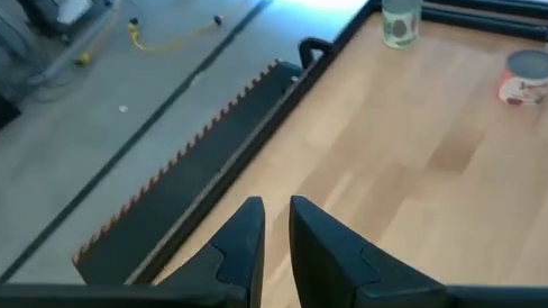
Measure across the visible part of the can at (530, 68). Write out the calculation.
Real size ≈ 8.0 cm
Endpoints: (514, 103), (540, 50)
Size in pixels = sqrt((540 - 514)^2 + (103 - 50)^2) = 59 px
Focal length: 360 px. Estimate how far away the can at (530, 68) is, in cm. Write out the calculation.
Distance from the camera = focal length * real size / size in pixels = 360 * 8.0 / 59 = 48.8 cm
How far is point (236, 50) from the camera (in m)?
2.283
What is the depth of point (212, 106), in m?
2.046
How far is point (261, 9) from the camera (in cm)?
245.9
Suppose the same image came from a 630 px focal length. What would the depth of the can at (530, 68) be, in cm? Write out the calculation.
Distance from the camera = focal length * real size / size in pixels = 630 * 8.0 / 59 = 85.4 cm
